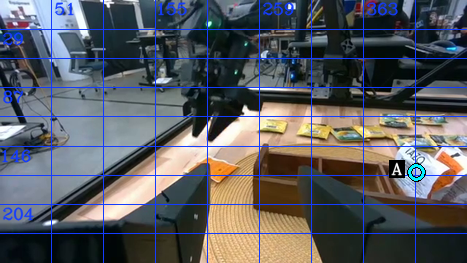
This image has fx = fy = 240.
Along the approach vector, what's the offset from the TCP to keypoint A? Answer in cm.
13.7 cm

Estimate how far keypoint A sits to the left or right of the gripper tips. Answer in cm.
right: 19.3 cm

